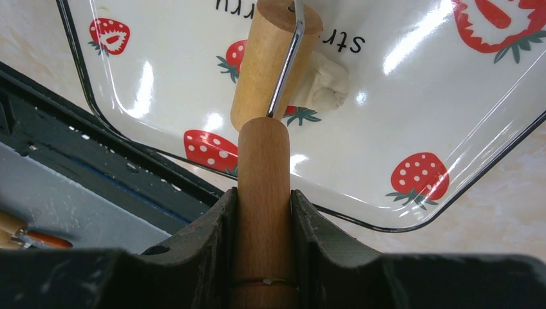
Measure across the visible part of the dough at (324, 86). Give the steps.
Real size ≈ 3.6 cm
Edge pixels: (314, 109), (335, 63)
Apparent size = √((335 − 314)² + (109 − 63)²) = 51 px
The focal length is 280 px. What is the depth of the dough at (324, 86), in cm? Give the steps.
Depth = focal length × real size ÷ apparent size = 280 × 3.6 ÷ 51 = 19.8 cm
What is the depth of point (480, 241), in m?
0.28
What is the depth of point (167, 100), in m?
0.27
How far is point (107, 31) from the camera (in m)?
0.23
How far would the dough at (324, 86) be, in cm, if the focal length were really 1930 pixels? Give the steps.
Depth = focal length × real size ÷ apparent size = 1930 × 3.6 ÷ 51 = 136.2 cm
